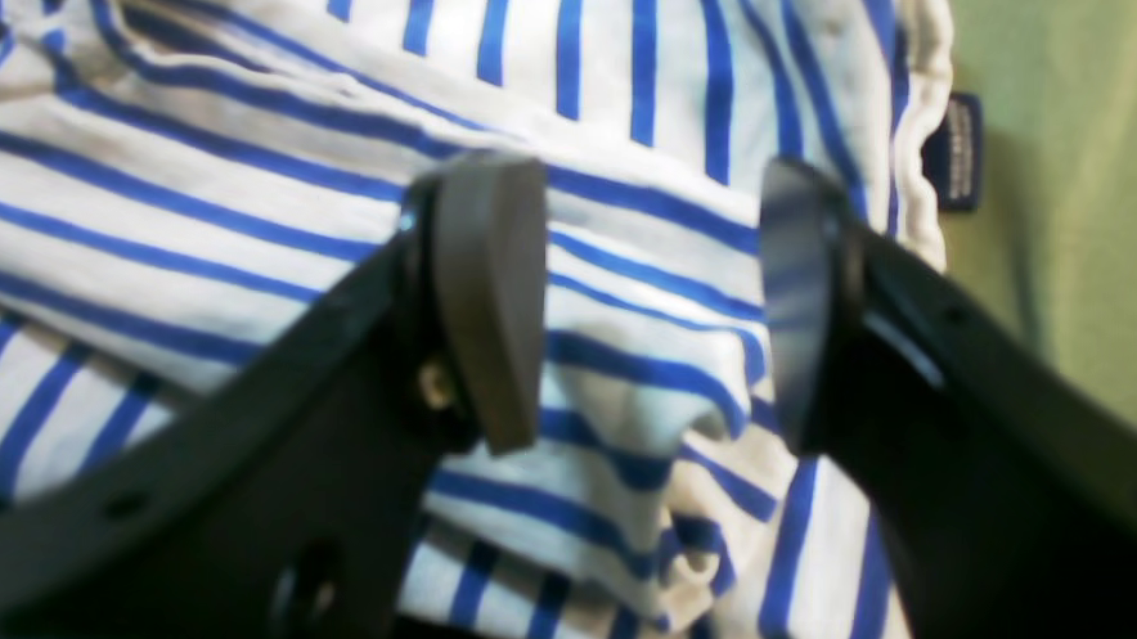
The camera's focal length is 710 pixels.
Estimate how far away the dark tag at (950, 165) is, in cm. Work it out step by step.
Physical size: about 3.2 cm
Edges: (949, 211), (954, 93)
Size in the image = sqrt((954 - 949)^2 + (211 - 93)^2) = 118 px
Depth = focal length * physical size / size in the image = 710 * 3.2 / 118 = 19.3 cm
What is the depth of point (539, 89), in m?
0.173
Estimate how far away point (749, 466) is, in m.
0.147
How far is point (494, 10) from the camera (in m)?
0.178
